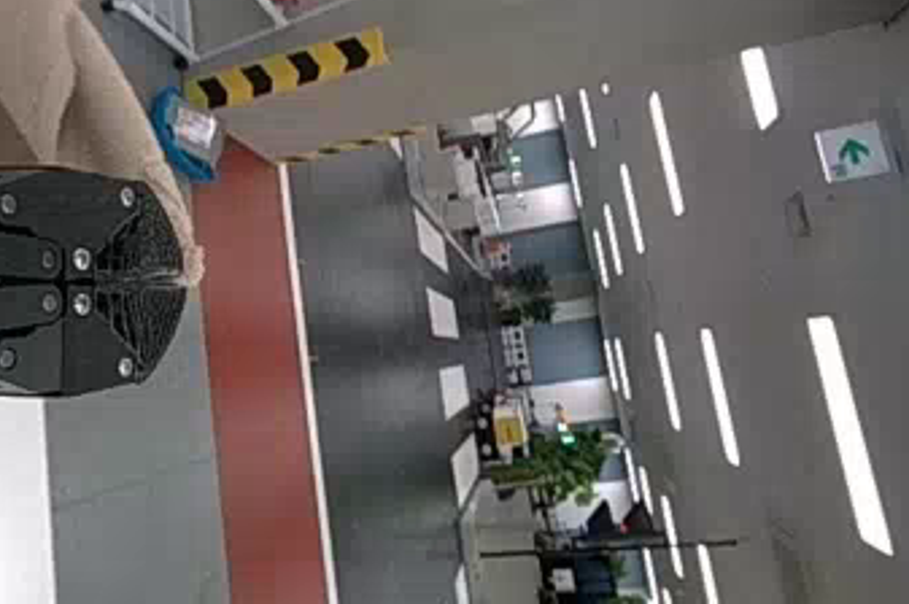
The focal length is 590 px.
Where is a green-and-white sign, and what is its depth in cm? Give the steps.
Position in the image: (853, 152)
Opposite edges: (849, 128), (859, 176)
Apparent span = √((859 - 849)² + (176 - 128)²) = 49 px
True span ≈ 20.6 cm
Depth = focal length · true span / apparent span = 590 · 20.6 / 49 = 248.0 cm
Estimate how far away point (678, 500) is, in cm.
856.9
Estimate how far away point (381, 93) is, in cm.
237.1
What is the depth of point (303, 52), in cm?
211.5
